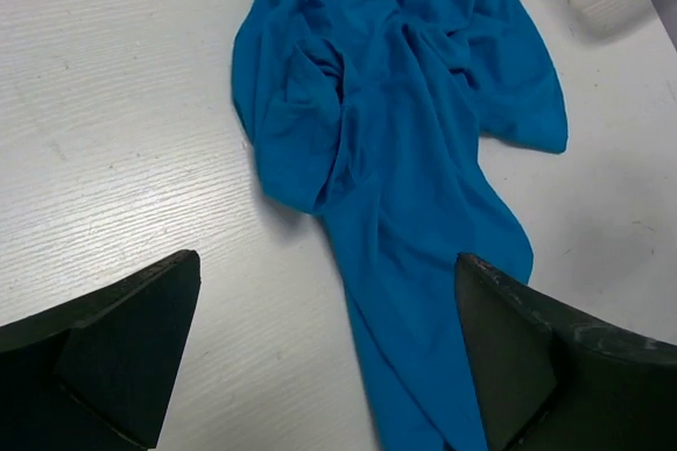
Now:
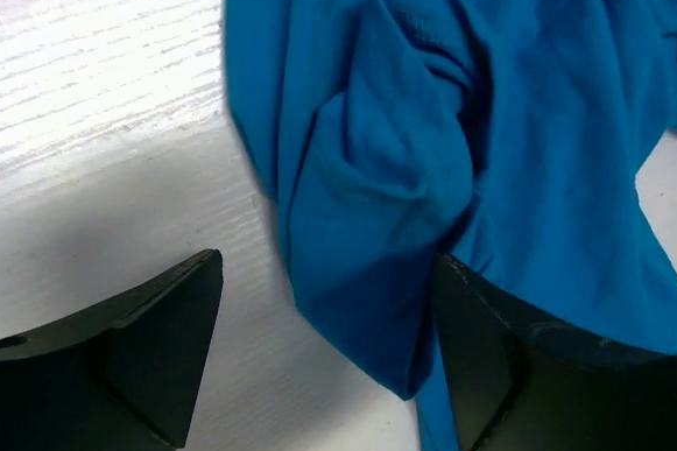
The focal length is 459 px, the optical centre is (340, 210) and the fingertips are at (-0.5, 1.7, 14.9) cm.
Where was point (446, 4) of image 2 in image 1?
[325, 44]
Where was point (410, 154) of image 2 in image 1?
[308, 95]
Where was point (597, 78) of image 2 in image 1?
[414, 86]
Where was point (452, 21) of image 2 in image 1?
[327, 49]
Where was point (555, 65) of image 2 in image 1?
[396, 84]
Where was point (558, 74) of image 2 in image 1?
[398, 87]
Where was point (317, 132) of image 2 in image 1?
[271, 100]
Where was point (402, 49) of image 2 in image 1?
[306, 62]
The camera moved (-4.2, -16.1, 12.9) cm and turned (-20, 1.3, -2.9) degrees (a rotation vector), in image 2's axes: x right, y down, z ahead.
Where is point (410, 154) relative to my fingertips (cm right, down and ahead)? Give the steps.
Same point in image 1: (308, 95)
Lens distortion: small
Without the rotation = (308, 95) rotated by (20, -1.3, 2.9) degrees = (302, -103)
Shift in y = -103 - 154 = -257 px
Pixels from centre = -103 - 210 = -313 px
Depth = (focal length * move down - pixels from centre * move ahead) / shift = (459 * (-16.1) - (-313) * 12.9) / (-257) = (-7389.9 - (-4037.7)) / (-257) = -3352.2 / (-257) = 13.0 cm
Right of the camera = (x - centre x) * depth / focal length = (410 - 340) * 13.0 / 459 = 2.0 cm
Down from the camera = (y - centre y) * depth / focal length = (154 - 210) * 13.0 / 459 = -1.6 cm
From the fingertips = (right, down, depth) - fingertips = (2.0, -1.6, 13.0) - (-0.5, 1.7, 14.9) = (2.5, -3.3, -1.9) cm
Between the fingers? no
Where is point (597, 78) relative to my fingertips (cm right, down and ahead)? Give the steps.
Same point in image 1: (414, 86)
Lens distortion: small
Without the rotation = (414, 86) rotated by (20, -1.3, 2.9) degrees = (427, -107)
Shift in y = -107 - 78 = -185 px
Pixels from centre = -107 - 210 = -317 px
Depth = (focal length * move down - pixels from centre * move ahead) / shift = (459 * (-16.1) - (-317) * 12.9) / (-185) = (-7389.9 - (-4089.3)) / (-185) = -3300.6 / (-185) = 17.8 cm
Right of the camera ~ 10.1 cm
Down from the camera ~ -5.2 cm
From the fingertips = (right, down, depth) - fingertips = (10.1, -5.2, 17.8) - (-0.5, 1.7, 14.9) = (10.6, -6.9, 2.9) cm
Between the fingers? no
